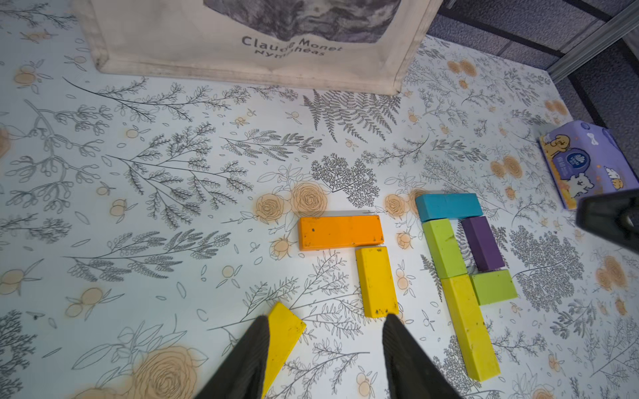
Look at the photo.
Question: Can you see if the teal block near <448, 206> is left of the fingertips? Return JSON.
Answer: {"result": false}

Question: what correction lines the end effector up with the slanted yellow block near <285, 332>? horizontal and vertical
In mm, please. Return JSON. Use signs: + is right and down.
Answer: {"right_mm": -29, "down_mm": 78}

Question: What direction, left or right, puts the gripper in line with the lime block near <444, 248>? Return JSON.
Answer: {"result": "right"}

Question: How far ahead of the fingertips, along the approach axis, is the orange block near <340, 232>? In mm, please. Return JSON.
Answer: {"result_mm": 121}

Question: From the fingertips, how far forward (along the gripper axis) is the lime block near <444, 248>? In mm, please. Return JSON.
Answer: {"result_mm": 138}

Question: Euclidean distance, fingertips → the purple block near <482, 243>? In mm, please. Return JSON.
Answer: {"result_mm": 262}

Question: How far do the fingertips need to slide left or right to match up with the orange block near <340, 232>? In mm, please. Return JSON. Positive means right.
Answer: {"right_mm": 18}

